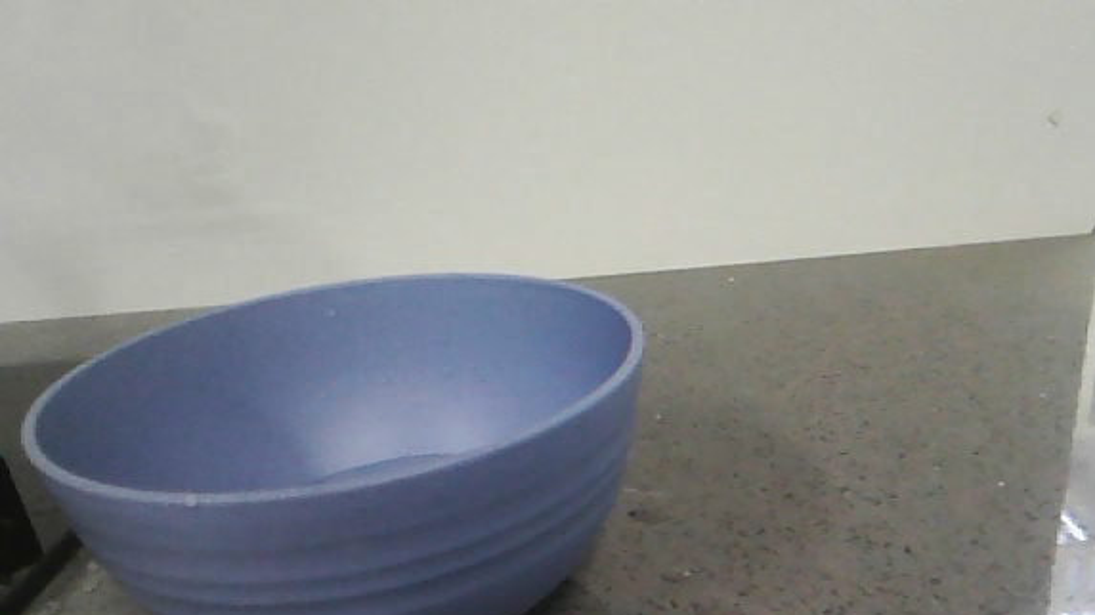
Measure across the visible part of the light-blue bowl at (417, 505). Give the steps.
True span ≈ 12.0 cm
Edge pixels: (72, 521), (631, 435)
Span in the image = √((631 − 72)² + (521 − 435)²) = 566 px
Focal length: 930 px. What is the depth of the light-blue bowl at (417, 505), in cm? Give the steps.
Distance = focal length × true span ÷ span in the image = 930 × 12.0 ÷ 566 = 19.7 cm
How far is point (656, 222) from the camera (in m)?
0.56
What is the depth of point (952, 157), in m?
0.55
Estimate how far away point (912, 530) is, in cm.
28.5
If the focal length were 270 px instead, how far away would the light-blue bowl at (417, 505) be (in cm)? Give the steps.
Distance = focal length × true span ÷ span in the image = 270 × 12.0 ÷ 566 = 5.7 cm
